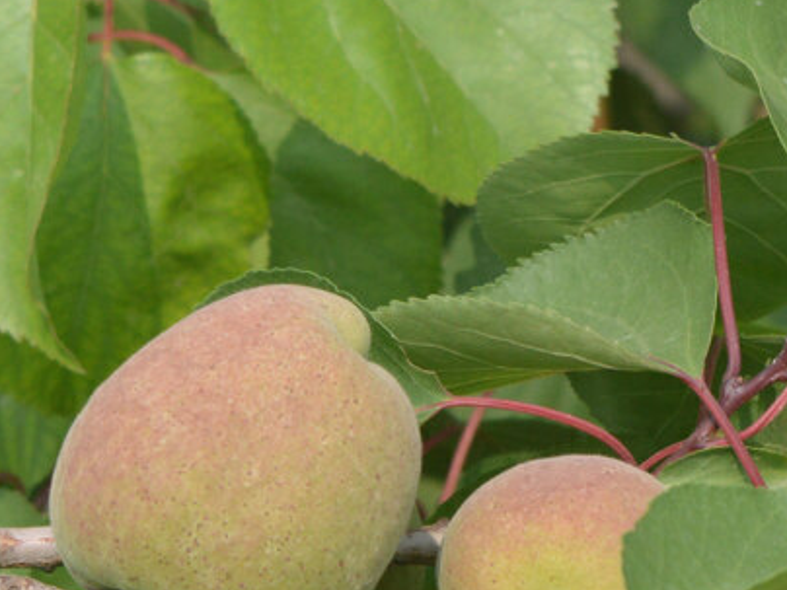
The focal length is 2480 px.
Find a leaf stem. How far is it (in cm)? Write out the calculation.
Location: (546, 415)
Opposite edges: (423, 407), (637, 456)
Size in the image = √((637 - 423)² + (456 - 407)²) = 220 px
Physical size ≈ 3.5 cm
Depth = focal length × physical size / size in the image = 2480 × 3.5 / 220 = 39.5 cm
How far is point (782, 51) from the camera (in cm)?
40.0
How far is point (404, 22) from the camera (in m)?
0.454
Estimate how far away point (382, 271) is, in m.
0.513
